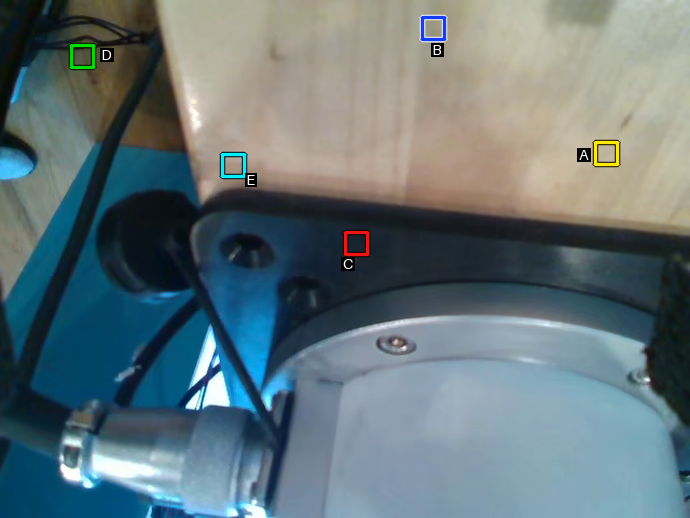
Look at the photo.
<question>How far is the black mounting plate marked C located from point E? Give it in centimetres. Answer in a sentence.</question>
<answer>I get 2.7 cm.</answer>
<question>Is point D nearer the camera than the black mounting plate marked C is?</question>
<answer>No.</answer>
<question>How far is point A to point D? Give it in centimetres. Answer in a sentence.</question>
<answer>That's roughly 92.5 cm.</answer>
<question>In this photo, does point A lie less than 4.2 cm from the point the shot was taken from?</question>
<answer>No.</answer>
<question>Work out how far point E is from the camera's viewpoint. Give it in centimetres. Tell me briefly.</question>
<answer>Depth: 12.1 cm.</answer>
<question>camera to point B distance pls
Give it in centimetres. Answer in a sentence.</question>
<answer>The depth is 9.4 cm.</answer>
